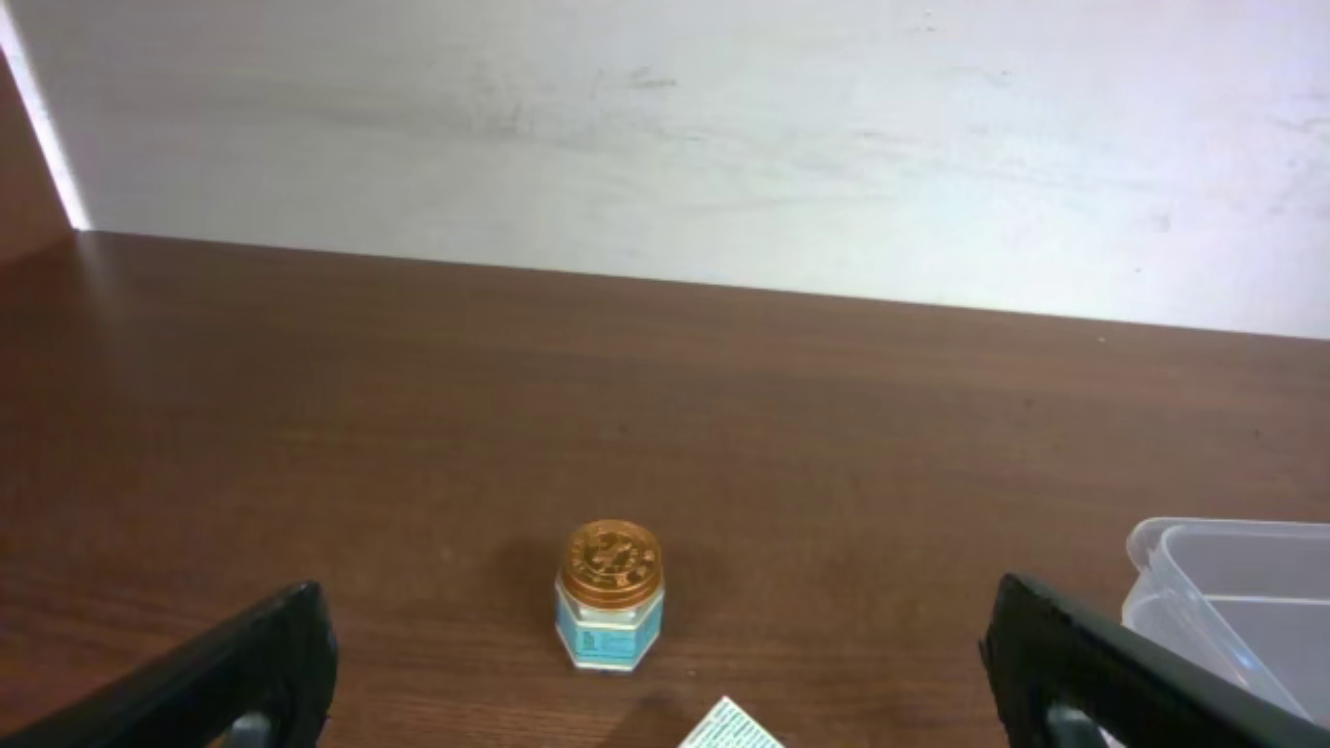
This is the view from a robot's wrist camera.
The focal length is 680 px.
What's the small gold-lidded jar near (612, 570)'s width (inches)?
1.6 in
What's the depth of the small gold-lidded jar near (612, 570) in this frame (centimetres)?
26.0 cm
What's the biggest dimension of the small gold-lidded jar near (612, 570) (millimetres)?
60 mm
